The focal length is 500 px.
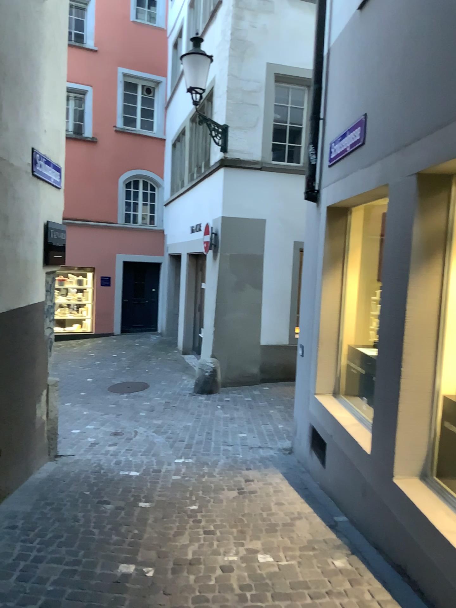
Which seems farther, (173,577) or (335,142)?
(335,142)

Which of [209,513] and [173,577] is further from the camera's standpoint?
[209,513]

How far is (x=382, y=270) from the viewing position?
123 inches

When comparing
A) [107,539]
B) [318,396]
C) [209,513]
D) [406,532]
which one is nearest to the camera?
[406,532]

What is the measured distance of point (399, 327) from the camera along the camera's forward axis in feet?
9.57

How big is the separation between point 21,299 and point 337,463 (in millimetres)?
2774

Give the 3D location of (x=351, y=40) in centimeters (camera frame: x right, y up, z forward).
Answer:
(96, 199, 391)

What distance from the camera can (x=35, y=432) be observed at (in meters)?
4.48

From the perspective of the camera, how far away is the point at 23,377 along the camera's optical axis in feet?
13.4

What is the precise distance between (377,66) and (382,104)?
1.05 feet

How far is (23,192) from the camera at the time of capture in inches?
154

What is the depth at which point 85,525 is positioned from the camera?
3330 mm

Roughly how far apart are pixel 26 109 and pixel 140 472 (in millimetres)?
3187

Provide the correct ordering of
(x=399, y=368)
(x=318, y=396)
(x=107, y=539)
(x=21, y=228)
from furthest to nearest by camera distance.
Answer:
(x=318, y=396)
(x=21, y=228)
(x=107, y=539)
(x=399, y=368)

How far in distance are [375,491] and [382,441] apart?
31 cm

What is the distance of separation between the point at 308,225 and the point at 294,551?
2.88 metres

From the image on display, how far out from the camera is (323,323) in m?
4.73

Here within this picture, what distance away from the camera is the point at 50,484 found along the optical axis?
411 cm

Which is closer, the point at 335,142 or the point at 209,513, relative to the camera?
the point at 209,513

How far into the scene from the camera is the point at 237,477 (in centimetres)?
451

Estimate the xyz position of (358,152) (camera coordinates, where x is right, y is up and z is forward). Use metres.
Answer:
(0.94, 1.04, 3.60)

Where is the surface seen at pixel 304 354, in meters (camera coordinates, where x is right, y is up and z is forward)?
(0.73, -0.54, 4.79)

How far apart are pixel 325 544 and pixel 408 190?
216 centimetres
